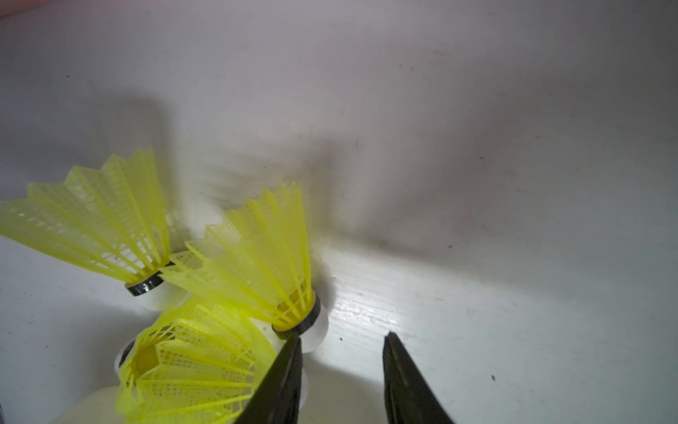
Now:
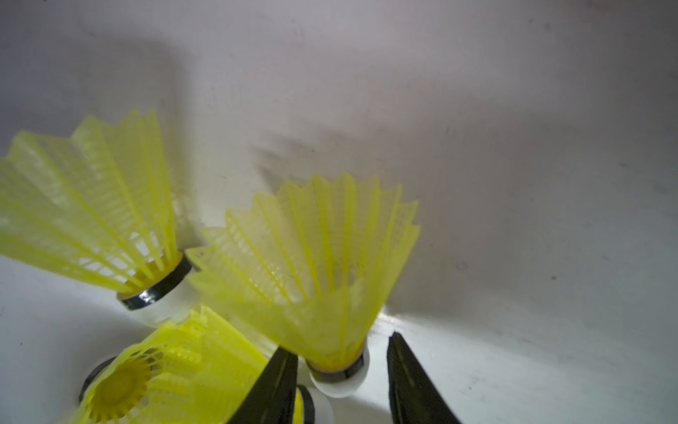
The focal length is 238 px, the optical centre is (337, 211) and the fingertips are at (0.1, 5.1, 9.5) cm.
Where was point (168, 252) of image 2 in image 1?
[162, 252]
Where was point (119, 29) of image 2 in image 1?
[121, 91]
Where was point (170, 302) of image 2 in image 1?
[166, 287]
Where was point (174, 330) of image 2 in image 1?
[177, 310]
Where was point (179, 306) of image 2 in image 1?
[174, 290]
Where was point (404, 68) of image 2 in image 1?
[321, 103]
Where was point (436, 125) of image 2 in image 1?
[348, 140]
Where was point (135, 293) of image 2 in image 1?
[140, 281]
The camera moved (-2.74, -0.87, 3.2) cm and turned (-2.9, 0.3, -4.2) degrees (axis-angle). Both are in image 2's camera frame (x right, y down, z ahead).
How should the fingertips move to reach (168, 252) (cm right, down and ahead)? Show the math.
Match in image 1: (162, 252)
Lens distortion: small
Corrected for the turn = (162, 252) rotated by (2.9, -0.3, 4.2) degrees = (159, 227)
Parallax in y = 227 − 252 = -25 px
Pixels from centre = 227 − 211 = 16 px
Depth = (focal length × move down − pixels from centre × move ahead) ÷ parallax = (238 × (-0.87) − 16 × 3.2) ÷ (-25) = (-207.06 − 51.2) ÷ (-25) = -258.26 ÷ (-25) = 10.3 cm
Right of the camera = (x − centre x) × depth ÷ focal length = (168 − 337) × 10.3 ÷ 238 = -7.3 cm
Down from the camera = (y − centre y) × depth ÷ focal length = (252 − 211) × 10.3 ÷ 238 = 1.8 cm
Offset = (right, down, depth) − fingertips = (-7.3, 1.8, 10.3) − (0.1, 5.1, 9.5) = (-7.4, -3.3, 0.8) cm
Between the fingers? no
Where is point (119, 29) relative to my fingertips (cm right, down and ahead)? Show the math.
Match in image 1: (121, 91)
Lens distortion: small
Corrected for the turn = (121, 91) rotated by (2.9, -0.3, 4.2) degrees = (122, 59)
Parallax in y = 59 − 29 = 30 px
Pixels from centre = 59 − 211 = -152 px
Depth = (focal length × move down − pixels from centre × move ahead) ÷ parallax = (238 × (-0.87) − (-152) × 3.2) ÷ 30 = (-207.06 − (-486.4)) ÷ 30 = 279.34 ÷ 30 = 9.3 cm
Right of the camera ≈ -8.6 cm
Down from the camera ≈ -6.6 cm
Offset = (right, down, depth) − fingertips = (-8.6, -6.6, 9.3) − (0.1, 5.1, 9.5) = (-8.7, -11.7, -0.2) cm
Between the fingers? no
